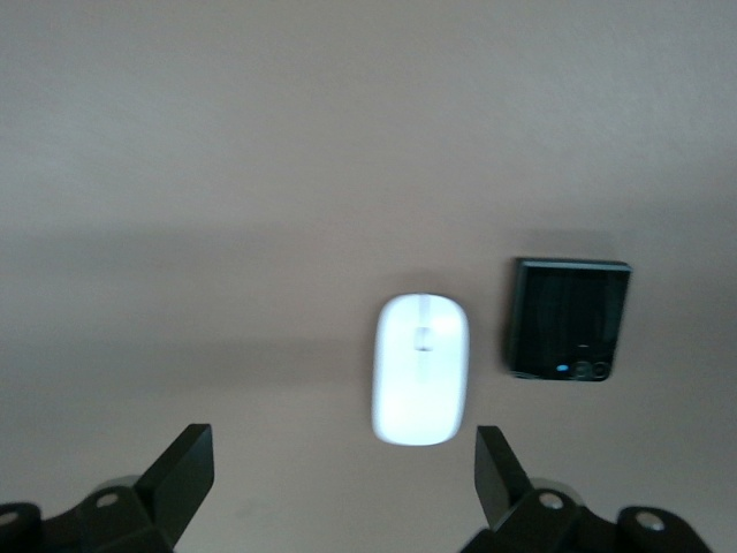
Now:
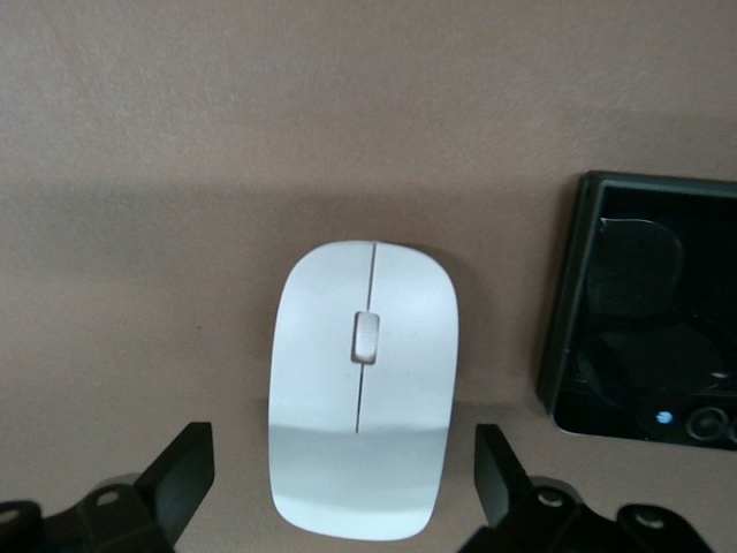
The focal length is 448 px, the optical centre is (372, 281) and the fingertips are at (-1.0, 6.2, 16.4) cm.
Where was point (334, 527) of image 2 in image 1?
[405, 439]
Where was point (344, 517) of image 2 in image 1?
[410, 433]
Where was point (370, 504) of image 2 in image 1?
[424, 425]
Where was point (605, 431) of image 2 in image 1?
[534, 376]
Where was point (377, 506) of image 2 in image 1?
[427, 426]
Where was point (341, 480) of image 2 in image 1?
[411, 412]
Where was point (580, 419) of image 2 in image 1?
[523, 371]
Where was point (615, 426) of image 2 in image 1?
[539, 374]
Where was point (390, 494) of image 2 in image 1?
[434, 419]
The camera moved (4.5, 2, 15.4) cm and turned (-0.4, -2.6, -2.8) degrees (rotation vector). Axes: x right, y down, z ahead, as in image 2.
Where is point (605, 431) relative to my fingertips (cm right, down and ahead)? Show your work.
In image 1: (534, 376)
Lens distortion: small
Corrected for the turn = (534, 376) rotated by (0.4, 2.6, 2.8) degrees = (552, 383)
Shift in x = 552 - 605 = -53 px
Pixels from centre = 552 - 372 = 180 px
Depth = (focal length · move right - pixels from centre · move ahead) / shift = (448 · 4.5 - 180 · 15.4) / (-53) = (2016 - 2772) / (-53) = -756 / (-53) = 14.3 cm
Right of the camera = (x - centre x) · depth / focal length = (605 - 372) · 14.3 / 448 = 7.4 cm
Down from the camera = (y - centre y) · depth / focal length = (431 - 281) · 14.3 / 448 = 4.8 cm
From the fingertips = (right, down, depth) - fingertips = (7.4, 4.8, 14.3) - (-1.0, 6.2, 16.4) = (8.4, -1.4, -2.1) cm
Between the fingers? no
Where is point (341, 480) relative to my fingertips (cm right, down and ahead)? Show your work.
In image 1: (411, 412)
Lens distortion: small
Corrected for the turn = (411, 412) rotated by (0.4, 2.6, 2.8) degrees = (425, 411)
Shift in x = 425 - 341 = 84 px
Pixels from centre = 425 - 372 = 53 px
Depth = (focal length · move right - pixels from centre · move ahead) / shift = (448 · 4.5 - 53 · 15.4) / 84 = (2016 - 816.2) / 84 = 1199.8 / 84 = 14.3 cm
Right of the camera = (x - centre x) · depth / focal length = (341 - 372) · 14.3 / 448 = -1.0 cm
Down from the camera = (y - centre y) · depth / focal length = (480 - 281) · 14.3 / 448 = 6.4 cm
From the fingertips = (right, down, depth) - fingertips = (-1.0, 6.4, 14.3) - (-1.0, 6.2, 16.4) = (0.0, 0.2, -2.1) cm
Between the fingers? yes
